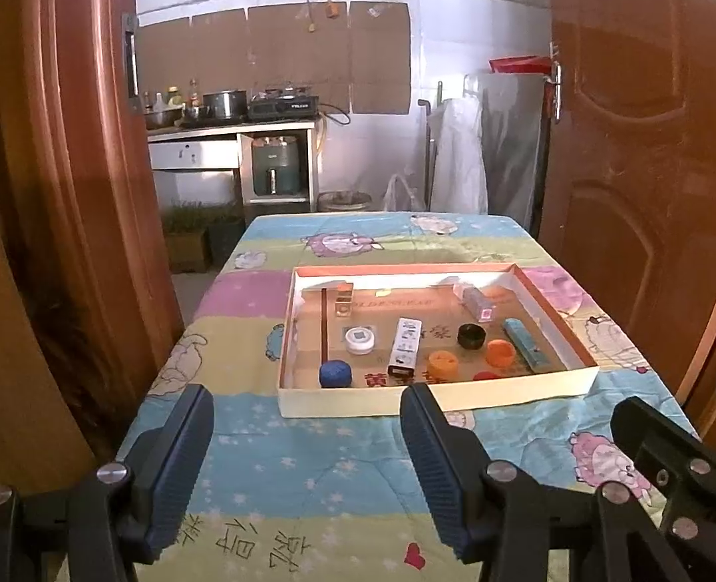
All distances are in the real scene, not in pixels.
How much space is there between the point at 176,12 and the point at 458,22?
1621mm

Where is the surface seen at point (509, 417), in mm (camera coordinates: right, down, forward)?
(135, 110, 330)

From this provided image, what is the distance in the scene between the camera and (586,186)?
96.2cm

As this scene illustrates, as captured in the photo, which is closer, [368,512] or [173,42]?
[368,512]

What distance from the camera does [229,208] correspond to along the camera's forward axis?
2014mm

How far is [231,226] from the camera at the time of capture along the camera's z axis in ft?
6.43

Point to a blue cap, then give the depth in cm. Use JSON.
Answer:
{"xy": [336, 373], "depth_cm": 36.2}

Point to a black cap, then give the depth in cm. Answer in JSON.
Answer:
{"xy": [471, 335], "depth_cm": 41.6}

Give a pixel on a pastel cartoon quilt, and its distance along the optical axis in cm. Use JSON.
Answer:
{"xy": [315, 520], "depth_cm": 24.5}

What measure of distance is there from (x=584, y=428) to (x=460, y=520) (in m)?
0.32

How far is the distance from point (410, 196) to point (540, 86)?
2.180ft

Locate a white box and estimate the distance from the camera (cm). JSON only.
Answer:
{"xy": [404, 345], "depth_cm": 40.1}

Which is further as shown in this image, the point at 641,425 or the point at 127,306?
the point at 127,306

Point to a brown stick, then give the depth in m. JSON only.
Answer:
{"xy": [324, 323], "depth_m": 0.447}

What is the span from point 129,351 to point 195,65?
2.21m

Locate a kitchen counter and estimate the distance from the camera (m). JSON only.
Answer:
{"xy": [233, 130], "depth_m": 1.650}

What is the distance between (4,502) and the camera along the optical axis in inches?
1.98

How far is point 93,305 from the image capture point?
0.29m

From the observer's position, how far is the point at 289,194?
192.4cm

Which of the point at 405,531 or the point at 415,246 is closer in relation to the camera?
the point at 405,531

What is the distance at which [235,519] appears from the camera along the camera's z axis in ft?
0.78

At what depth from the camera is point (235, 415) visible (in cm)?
32.8

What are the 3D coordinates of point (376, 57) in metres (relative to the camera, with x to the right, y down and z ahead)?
(0.132, -1.277, 1.988)
